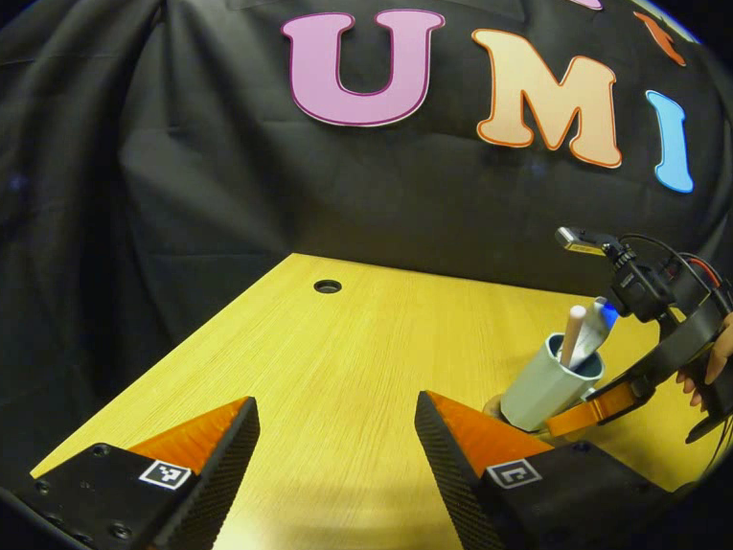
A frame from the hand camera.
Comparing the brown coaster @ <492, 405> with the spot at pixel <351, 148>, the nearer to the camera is the brown coaster @ <492, 405>.
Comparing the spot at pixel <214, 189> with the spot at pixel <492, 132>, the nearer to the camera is the spot at pixel <492, 132>.
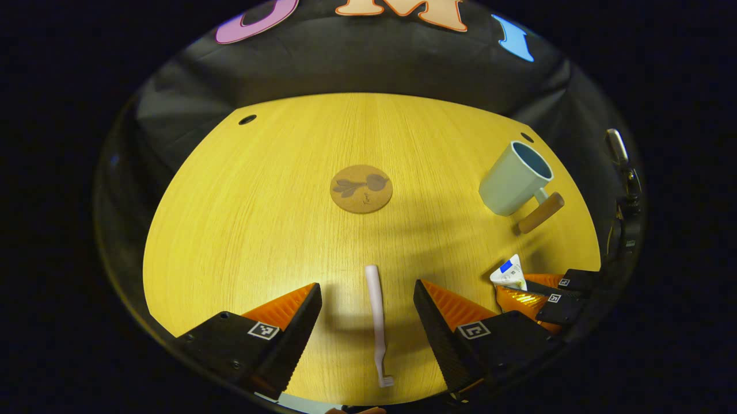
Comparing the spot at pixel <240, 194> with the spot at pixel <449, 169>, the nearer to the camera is the spot at pixel <240, 194>.
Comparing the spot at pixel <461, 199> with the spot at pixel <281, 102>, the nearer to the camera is the spot at pixel <461, 199>.
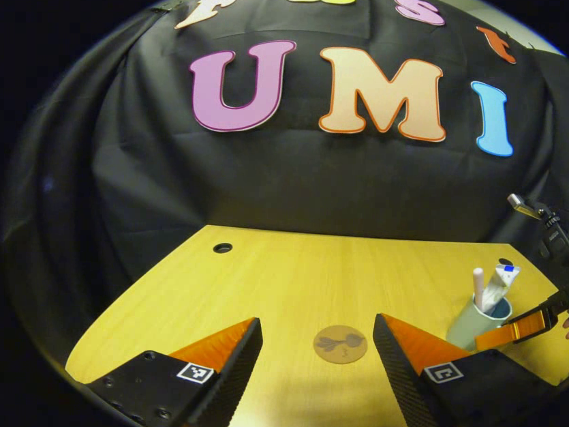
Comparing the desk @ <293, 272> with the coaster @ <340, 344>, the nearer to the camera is the coaster.
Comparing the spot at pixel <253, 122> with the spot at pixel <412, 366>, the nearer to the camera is the spot at pixel <412, 366>.
